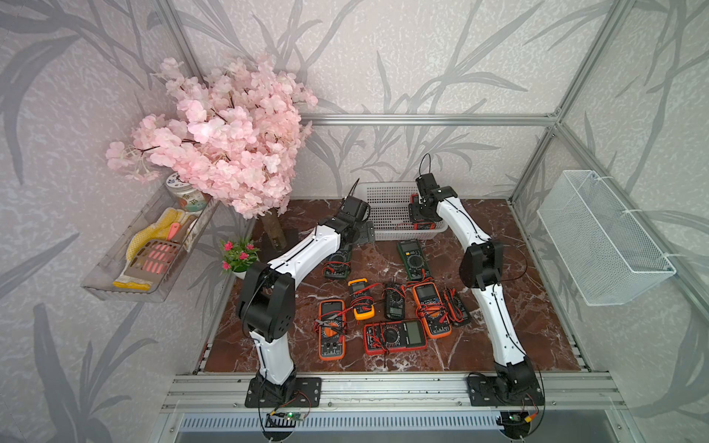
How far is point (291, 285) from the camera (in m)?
0.481
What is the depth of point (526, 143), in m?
1.064
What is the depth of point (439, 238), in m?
1.102
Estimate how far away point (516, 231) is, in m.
1.134
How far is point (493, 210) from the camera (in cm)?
119.6
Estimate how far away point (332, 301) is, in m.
0.885
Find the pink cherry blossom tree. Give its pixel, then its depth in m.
(233, 132), 0.533 m
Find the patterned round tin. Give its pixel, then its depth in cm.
(196, 201), 73.7 cm
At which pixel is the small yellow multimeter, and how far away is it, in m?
(365, 309), 0.857 m
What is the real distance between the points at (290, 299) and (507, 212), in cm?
103.6
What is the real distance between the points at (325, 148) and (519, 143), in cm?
76.2
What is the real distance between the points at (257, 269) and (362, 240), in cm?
38.5
